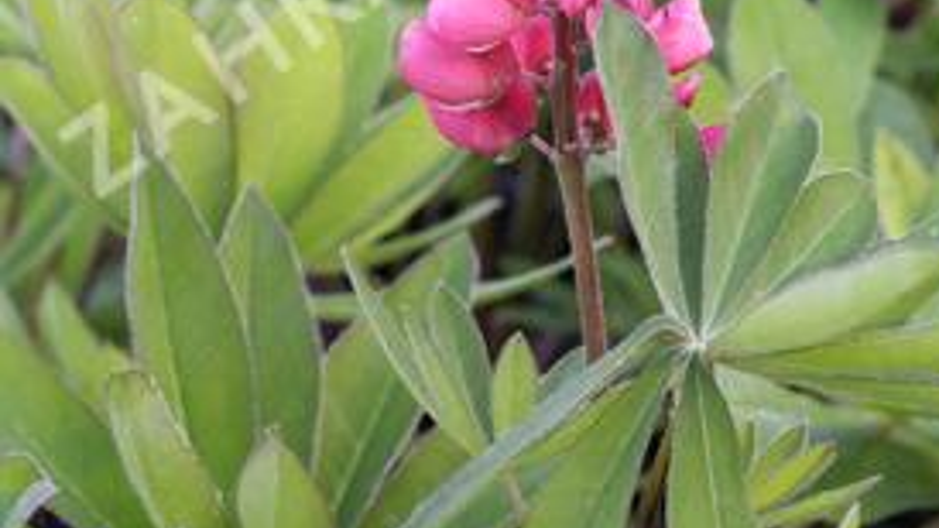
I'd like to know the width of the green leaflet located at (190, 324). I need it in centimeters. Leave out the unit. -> 2.1
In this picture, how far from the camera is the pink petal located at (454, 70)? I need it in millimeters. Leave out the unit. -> 625
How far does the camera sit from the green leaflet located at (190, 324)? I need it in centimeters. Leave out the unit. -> 67.2
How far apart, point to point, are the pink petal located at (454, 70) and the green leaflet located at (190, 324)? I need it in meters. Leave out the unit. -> 0.092
